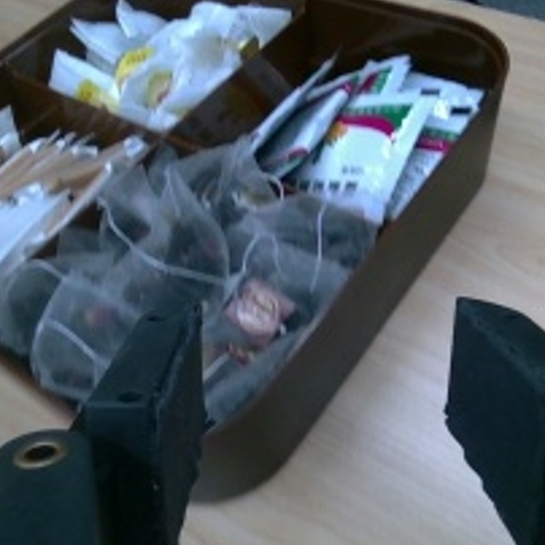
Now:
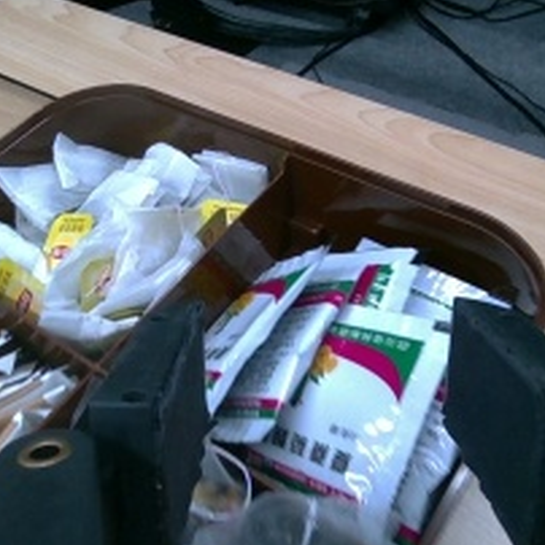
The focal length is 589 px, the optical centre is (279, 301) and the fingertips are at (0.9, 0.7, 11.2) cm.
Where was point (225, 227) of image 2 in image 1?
[257, 50]
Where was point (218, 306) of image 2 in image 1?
[251, 121]
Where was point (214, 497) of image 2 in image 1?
[259, 199]
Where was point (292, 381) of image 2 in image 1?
[313, 140]
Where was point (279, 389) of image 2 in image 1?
[302, 142]
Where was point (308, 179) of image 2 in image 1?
[327, 22]
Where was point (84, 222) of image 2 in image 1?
[147, 54]
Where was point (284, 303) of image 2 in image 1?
[306, 91]
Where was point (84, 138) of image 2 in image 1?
[140, 5]
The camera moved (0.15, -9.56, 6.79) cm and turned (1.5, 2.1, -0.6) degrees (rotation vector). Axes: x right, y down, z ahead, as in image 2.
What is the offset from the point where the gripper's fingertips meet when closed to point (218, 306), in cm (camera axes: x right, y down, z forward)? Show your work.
Match in image 1: (251, 121)
Lens distortion: small
Corrected for the turn = (251, 121) rotated by (-1.5, -2.1, 0.6) degrees = (231, 137)
Shift in y = 137 - 306 = -169 px
Pixels from centre = 137 - 301 = -164 px
Depth = (focal length * move down - pixels from centre * move ahead) / shift = (589 * (-9.56) - (-164) * 6.79) / (-169) = (-5630.84 - (-1113.56)) / (-169) = -4517.28 / (-169) = 26.7 cm
Right of the camera = (x - centre x) * depth / focal length = (218 - 279) * 26.7 / 589 = -2.8 cm
Down from the camera = (y - centre y) * depth / focal length = (306 - 301) * 26.7 / 589 = 0.2 cm
From the fingertips = (right, down, depth) - fingertips = (-2.8, 0.2, 26.7) - (0.9, 0.7, 11.2) = (-3.7, -0.5, 15.5) cm
Is that point where the fingertips would close? no
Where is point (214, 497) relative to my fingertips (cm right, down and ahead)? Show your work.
Match in image 1: (259, 199)
Lens distortion: small
Corrected for the turn = (259, 199) rotated by (-1.5, -2.1, 0.6) degrees = (238, 214)
Shift in y = 214 - 497 = -283 px
Pixels from centre = 214 - 301 = -87 px
Depth = (focal length * move down - pixels from centre * move ahead) / shift = (589 * (-9.56) - (-87) * 6.79) / (-283) = (-5630.84 - (-590.73)) / (-283) = -5040.11 / (-283) = 17.8 cm
Right of the camera = (x - centre x) * depth / focal length = (214 - 279) * 17.8 / 589 = -2.0 cm
Down from the camera = (y - centre y) * depth / focal length = (497 - 301) * 17.8 / 589 = 5.9 cm
From the fingertips = (right, down, depth) - fingertips = (-2.0, 5.9, 17.8) - (0.9, 0.7, 11.2) = (-2.9, 5.2, 6.6) cm
Is that point where the fingertips would close? no
